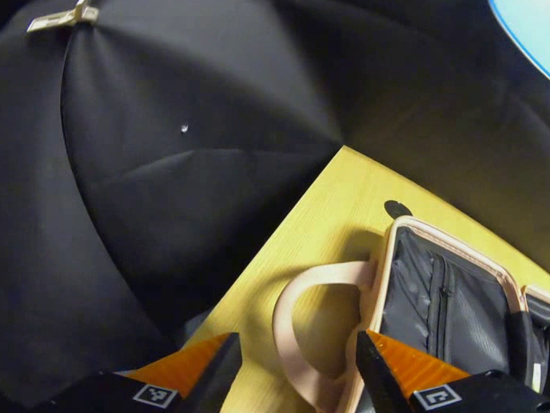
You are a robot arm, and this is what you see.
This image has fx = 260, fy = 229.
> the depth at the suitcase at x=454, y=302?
209 millimeters
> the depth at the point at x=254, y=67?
313 millimeters
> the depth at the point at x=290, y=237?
303 millimeters
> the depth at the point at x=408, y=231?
257 millimeters
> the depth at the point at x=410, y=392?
63 millimeters
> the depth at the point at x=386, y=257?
218 millimeters
